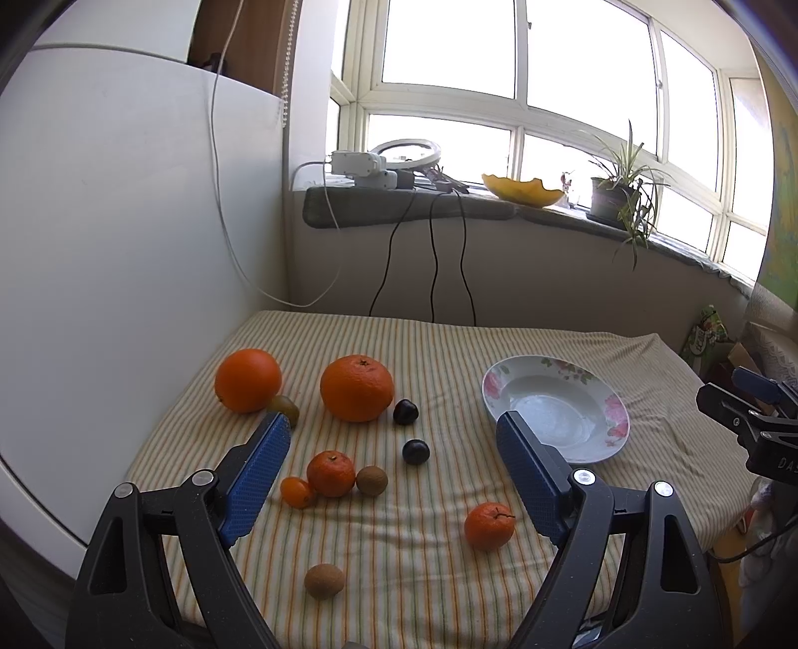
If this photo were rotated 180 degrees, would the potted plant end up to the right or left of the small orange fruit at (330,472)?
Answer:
Left
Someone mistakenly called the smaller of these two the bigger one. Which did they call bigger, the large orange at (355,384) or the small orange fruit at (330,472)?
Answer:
The small orange fruit
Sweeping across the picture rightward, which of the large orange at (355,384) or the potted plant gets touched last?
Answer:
The potted plant
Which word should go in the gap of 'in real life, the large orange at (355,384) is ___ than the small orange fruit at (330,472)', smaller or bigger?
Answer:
Bigger
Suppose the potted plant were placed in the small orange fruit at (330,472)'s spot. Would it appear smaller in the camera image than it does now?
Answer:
No
